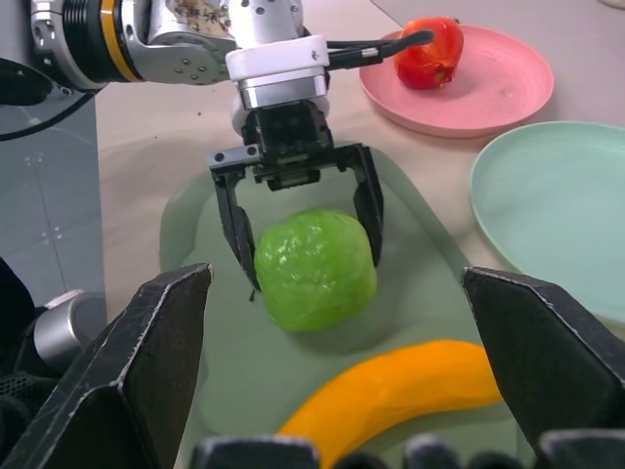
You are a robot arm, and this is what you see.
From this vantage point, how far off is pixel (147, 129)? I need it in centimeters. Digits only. 39.3
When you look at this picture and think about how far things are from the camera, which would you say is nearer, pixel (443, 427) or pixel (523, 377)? pixel (523, 377)
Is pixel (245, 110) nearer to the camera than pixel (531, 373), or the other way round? pixel (531, 373)
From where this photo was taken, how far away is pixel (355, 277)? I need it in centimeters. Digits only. 21.2
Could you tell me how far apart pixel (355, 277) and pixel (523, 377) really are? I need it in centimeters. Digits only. 13.7
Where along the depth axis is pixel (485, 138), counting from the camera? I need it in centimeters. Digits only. 35.1
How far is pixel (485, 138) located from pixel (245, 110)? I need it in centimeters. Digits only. 24.0
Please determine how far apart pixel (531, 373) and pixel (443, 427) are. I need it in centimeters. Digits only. 15.6
